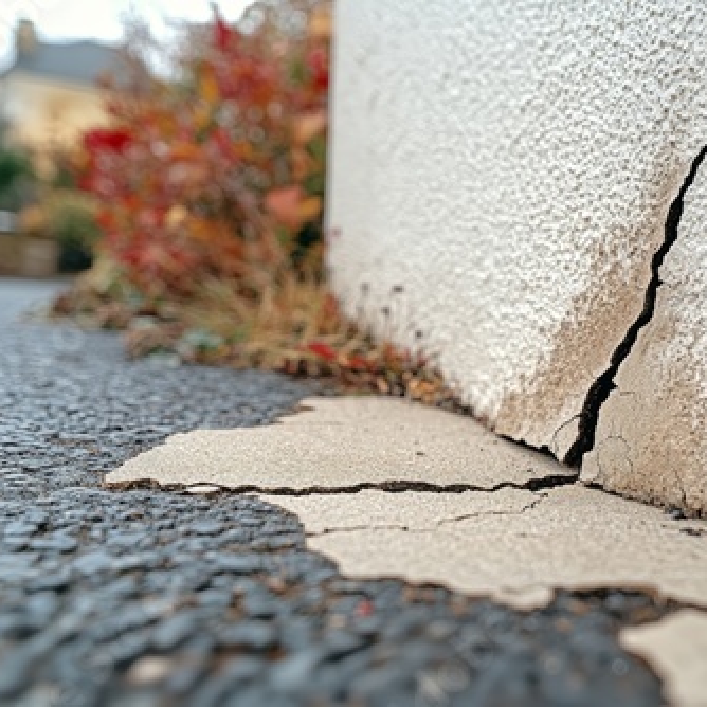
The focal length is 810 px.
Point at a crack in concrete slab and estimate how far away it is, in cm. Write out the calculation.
Location: (348, 487)
Opposite edges: (111, 487), (576, 479)
Apparent span = √((576 - 111)² + (487 - 479)²) = 465 px
Real span ≈ 35.6 cm
Depth = focal length · real span / apparent span = 810 · 35.6 / 465 = 62.0 cm
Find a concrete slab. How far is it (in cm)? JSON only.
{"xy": [564, 551], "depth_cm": 56.0}
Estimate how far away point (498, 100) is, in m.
0.69
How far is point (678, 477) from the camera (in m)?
0.59
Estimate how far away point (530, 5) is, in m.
0.67
